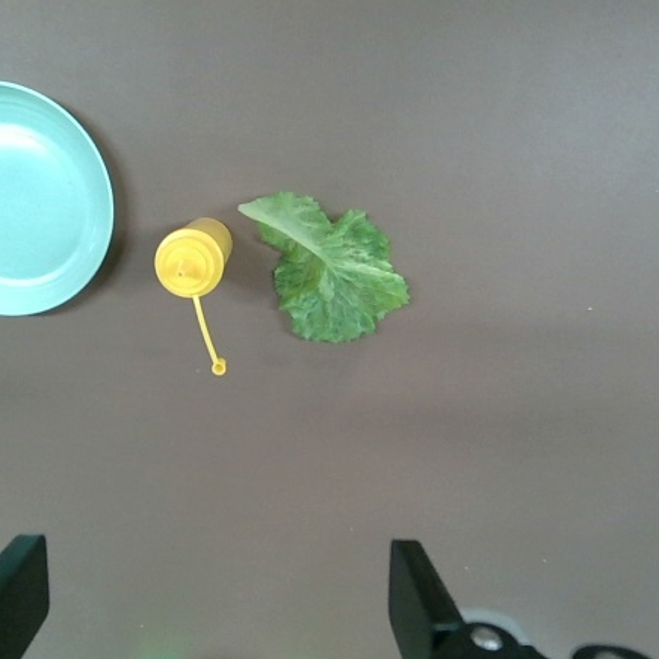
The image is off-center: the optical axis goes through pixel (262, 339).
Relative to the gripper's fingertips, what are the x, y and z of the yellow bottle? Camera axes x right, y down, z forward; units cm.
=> (-3.5, -11.6, 22.7)
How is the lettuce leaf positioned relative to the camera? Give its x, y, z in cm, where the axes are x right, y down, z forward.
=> (6.8, -5.1, 52.9)
